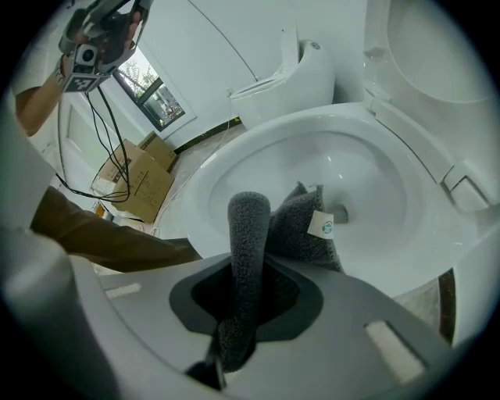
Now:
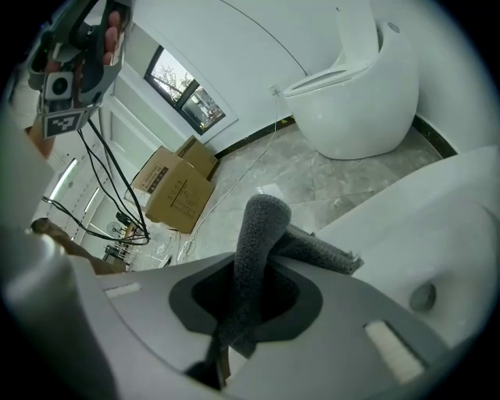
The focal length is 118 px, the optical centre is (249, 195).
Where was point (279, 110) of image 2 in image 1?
[232, 110]
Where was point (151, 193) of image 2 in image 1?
[116, 182]
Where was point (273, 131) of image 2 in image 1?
[227, 128]
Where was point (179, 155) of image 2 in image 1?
[141, 148]
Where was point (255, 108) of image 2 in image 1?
[211, 107]
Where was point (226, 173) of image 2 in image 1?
[184, 166]
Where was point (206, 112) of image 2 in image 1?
[165, 110]
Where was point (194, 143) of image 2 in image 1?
[154, 138]
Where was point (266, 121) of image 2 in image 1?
[220, 119]
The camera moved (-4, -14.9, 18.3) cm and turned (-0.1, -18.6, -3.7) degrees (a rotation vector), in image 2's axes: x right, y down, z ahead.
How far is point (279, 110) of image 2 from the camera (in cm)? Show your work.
Match in image 1: (232, 110)
Lens distortion: too large to triangulate
Depth by eye: about 109.3 cm
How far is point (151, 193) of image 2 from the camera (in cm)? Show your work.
Match in image 1: (116, 182)
Lens distortion: too large to triangulate
Depth by eye: about 77.4 cm
